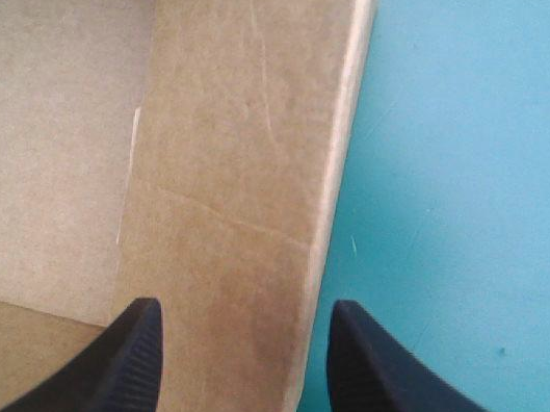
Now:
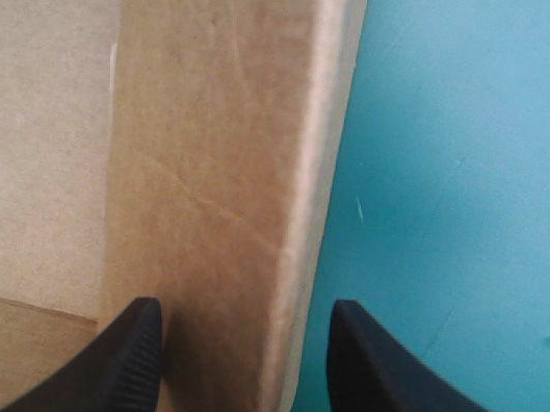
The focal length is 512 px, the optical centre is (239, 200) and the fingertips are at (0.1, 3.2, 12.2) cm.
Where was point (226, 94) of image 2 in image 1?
[259, 151]
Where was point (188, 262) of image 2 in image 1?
[223, 266]
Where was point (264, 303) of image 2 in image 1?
[297, 281]
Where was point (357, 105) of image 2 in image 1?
[351, 165]
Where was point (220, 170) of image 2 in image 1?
[254, 200]
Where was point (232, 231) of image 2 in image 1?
[267, 239]
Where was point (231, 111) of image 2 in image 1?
[264, 162]
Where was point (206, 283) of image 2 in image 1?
[242, 277]
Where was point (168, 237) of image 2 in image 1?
[200, 251]
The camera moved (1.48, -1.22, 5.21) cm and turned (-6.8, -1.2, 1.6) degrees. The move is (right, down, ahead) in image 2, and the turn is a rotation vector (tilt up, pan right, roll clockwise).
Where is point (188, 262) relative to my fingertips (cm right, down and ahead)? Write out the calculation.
Same point in image 1: (223, 266)
Lens distortion: small
Without the rotation = (223, 266) rotated by (6.8, 1.2, -1.6) degrees = (235, 205)
Shift in y = 205 - 262 = -57 px
Pixels from centre = 205 - 200 = 5 px
Depth = (focal length * move down - pixels from centre * move ahead) / shift = (512 * (-1.22) - 5 * 5.21) / (-57) = (-624.64 - 26.05) / (-57) = -650.69 / (-57) = 11.4 cm
Right of the camera = (x - centre x) * depth / focal length = (188 - 239) * 11.4 / 512 = -1.1 cm
Down from the camera = (y - centre y) * depth / focal length = (262 - 200) * 11.4 / 512 = 1.4 cm
Offset = (right, down, depth) - fingertips = (-1.1, 1.4, 11.4) - (0.1, 3.2, 12.2) = (-1.2, -1.8, -0.8) cm
Is that point where the fingertips would close? no
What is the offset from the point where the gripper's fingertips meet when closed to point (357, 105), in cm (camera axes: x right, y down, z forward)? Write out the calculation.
Same point in image 1: (351, 165)
Lens distortion: small
Without the rotation = (351, 165) rotated by (6.8, 1.2, -1.6) degrees = (362, 99)
Shift in y = 99 - 105 = -6 px, too small to triangulate
Depth by eye ≈ 17.8 cm
Right of the camera = (x - centre x) * depth / focal length = (357 - 239) * 17.8 / 512 = 4.1 cm
Down from the camera = (y - centre y) * depth / focal length = (105 - 200) * 17.8 / 512 = -3.3 cm
Offset = (right, down, depth) - fingertips = (4.1, -3.3, 17.8) - (0.1, 3.2, 12.2) = (4.0, -6.5, 5.6) cm
Is that point where the fingertips would close? no
